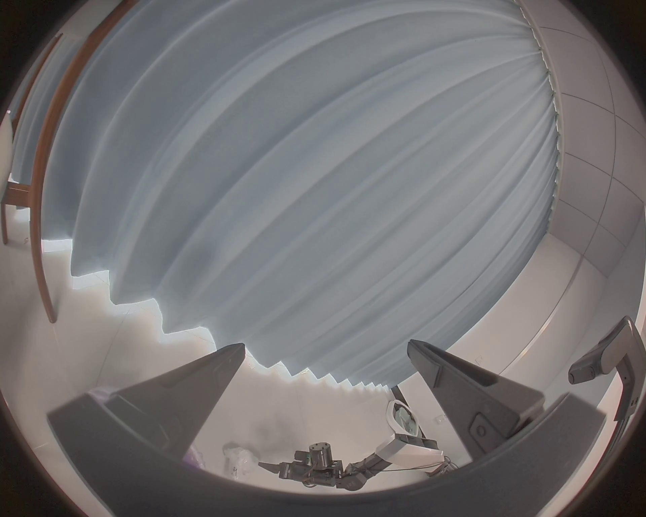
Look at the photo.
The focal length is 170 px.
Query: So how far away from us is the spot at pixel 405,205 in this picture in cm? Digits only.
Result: 42.1
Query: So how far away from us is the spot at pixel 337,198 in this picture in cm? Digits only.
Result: 43.7
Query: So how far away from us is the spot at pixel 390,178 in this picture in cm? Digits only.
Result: 42.3
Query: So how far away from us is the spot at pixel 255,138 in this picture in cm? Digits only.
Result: 29.7
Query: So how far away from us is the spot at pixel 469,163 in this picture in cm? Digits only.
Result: 42.8
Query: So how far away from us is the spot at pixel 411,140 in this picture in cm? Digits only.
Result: 38.0
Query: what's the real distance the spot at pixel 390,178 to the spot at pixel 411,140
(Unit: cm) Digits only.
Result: 12.7
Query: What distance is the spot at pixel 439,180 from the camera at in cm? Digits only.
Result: 40.6
